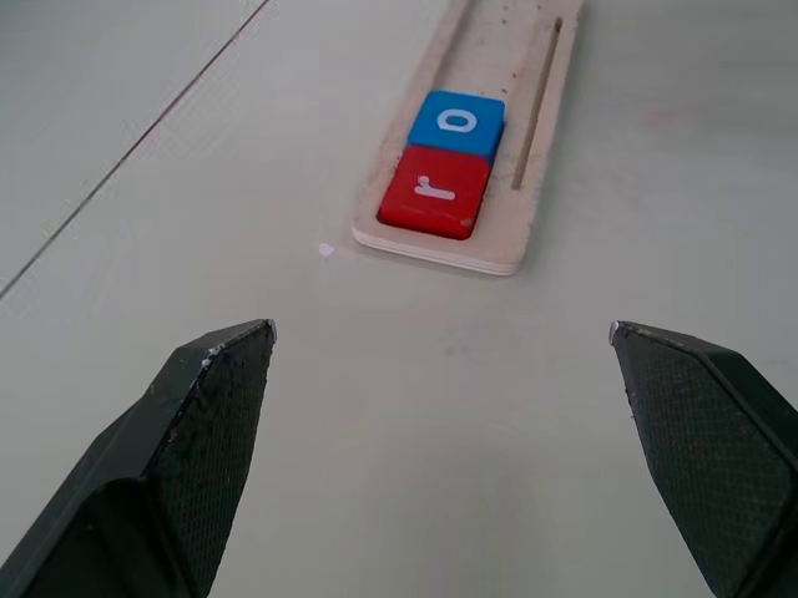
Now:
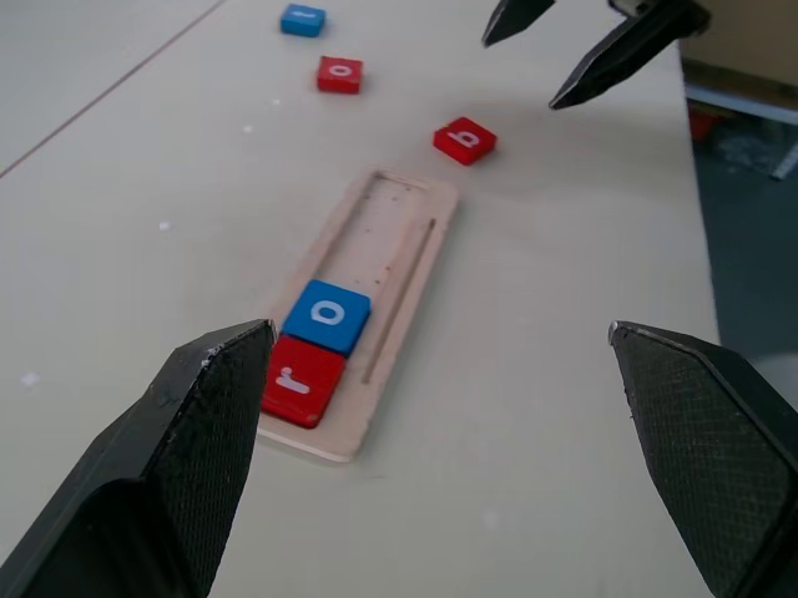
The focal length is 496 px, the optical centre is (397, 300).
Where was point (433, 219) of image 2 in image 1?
[559, 18]
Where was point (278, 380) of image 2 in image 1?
[417, 189]
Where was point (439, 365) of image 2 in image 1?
[598, 167]
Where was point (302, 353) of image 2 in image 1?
[437, 161]
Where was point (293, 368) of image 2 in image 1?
[430, 176]
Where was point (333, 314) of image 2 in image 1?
[464, 121]
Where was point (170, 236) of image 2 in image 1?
[259, 73]
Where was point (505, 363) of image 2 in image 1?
[679, 158]
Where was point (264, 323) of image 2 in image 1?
on the gripper
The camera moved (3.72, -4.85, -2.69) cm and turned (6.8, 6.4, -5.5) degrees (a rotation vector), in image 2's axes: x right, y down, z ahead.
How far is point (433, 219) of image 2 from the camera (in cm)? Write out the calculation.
Match in image 1: (559, 18)
Lens distortion: small
Without the rotation = (559, 18) rotated by (-6.8, -6.4, 5.5) degrees = (514, 111)
Disparity in y = 111 − 219 = -108 px
Pixels from centre = 111 − 300 = -189 px
Depth = (focal length × move down − pixels from centre × move ahead) / disparity = (496 × (-4.85) − (-189) × (-2.69)) / (-108) = (-2405.6 − 508.41) / (-108) = -2914.01 / (-108) = 27.0 cm
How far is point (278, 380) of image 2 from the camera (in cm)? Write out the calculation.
Match in image 1: (417, 189)
Lens distortion: small
Without the rotation = (417, 189) rotated by (-6.8, -6.4, 5.5) degrees = (369, 249)
Disparity in y = 249 − 380 = -131 px
Pixels from centre = 249 − 300 = -51 px
Depth = (focal length × move down − pixels from centre × move ahead) / disparity = (496 × (-4.85) − (-51) × (-2.69)) / (-131) = (-2405.6 − 137.19) / (-131) = -2542.79 / (-131) = 19.4 cm
